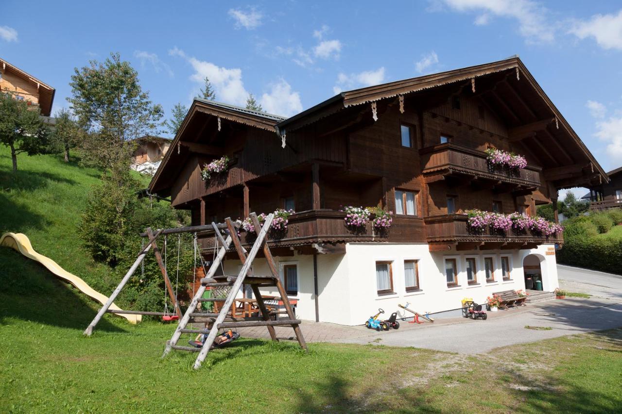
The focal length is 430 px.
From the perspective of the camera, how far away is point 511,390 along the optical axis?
707 cm

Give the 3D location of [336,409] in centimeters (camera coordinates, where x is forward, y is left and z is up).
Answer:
(605, -35, -283)

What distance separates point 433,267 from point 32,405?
52.2 ft

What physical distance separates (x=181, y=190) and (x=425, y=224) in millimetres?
13746

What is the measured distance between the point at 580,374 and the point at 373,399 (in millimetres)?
4349

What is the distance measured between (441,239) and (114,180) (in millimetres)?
15745

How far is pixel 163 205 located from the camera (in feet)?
118

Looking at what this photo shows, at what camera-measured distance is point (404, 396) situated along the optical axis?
261 inches

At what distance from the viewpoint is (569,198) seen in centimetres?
5075

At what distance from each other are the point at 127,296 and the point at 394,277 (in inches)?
399

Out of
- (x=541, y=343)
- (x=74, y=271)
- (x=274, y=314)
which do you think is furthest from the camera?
(x=74, y=271)

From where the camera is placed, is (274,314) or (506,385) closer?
(506,385)

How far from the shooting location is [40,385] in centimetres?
609

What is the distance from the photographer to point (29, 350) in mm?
7895

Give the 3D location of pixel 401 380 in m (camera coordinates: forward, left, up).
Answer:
(7.52, -1.57, -3.02)

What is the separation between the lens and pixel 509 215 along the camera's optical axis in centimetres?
2103

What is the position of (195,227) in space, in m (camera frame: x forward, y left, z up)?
(9.81, 2.61, -0.47)

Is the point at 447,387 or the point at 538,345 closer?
the point at 447,387

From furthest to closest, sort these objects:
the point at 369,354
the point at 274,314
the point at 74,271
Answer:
the point at 74,271 → the point at 274,314 → the point at 369,354

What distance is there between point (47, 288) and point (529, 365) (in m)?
13.7

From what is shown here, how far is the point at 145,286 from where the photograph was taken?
54.9ft

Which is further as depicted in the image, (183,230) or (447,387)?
(183,230)

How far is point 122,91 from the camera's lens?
36.8m
